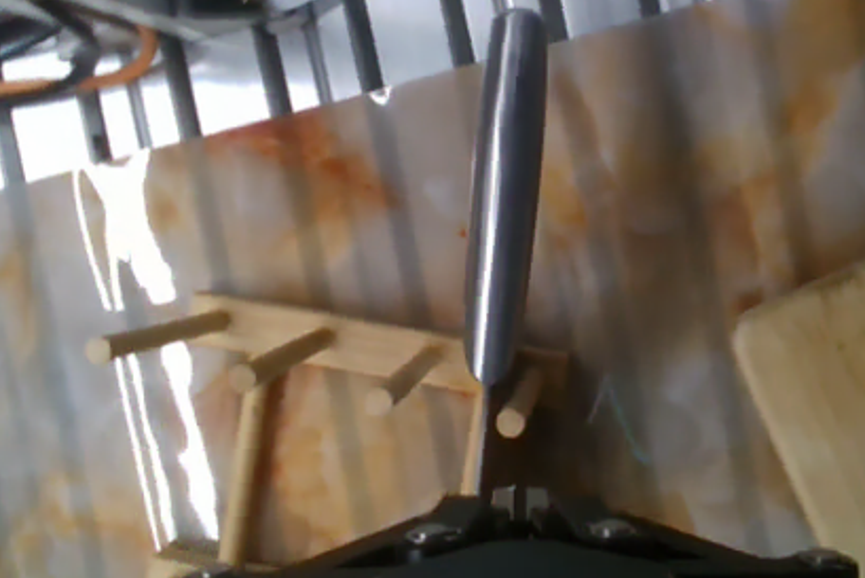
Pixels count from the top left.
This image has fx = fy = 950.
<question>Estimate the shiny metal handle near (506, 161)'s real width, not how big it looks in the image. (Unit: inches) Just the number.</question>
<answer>0.8</answer>
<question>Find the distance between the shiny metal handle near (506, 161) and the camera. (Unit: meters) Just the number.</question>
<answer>0.295</answer>
